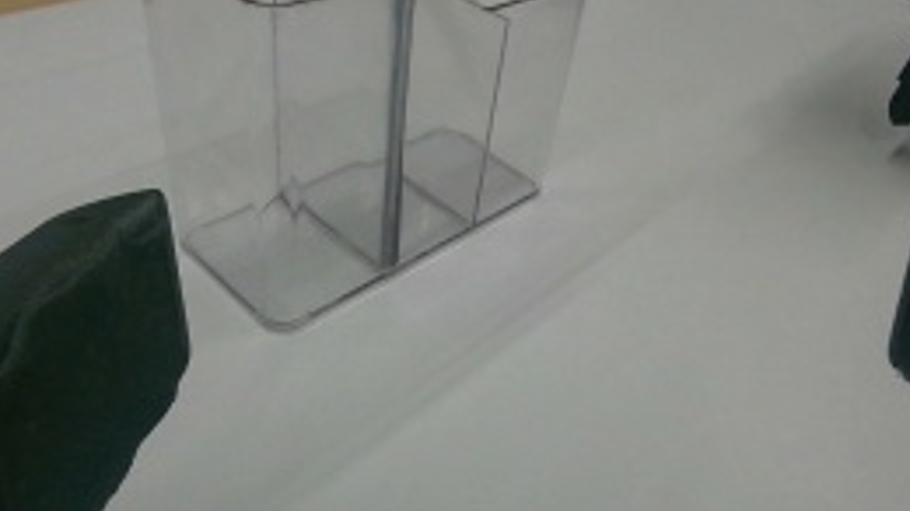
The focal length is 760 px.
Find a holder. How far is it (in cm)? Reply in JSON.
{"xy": [358, 89], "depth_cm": 19.6}
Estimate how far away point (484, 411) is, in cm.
21.5
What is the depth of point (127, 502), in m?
0.179
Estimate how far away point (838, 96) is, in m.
0.419
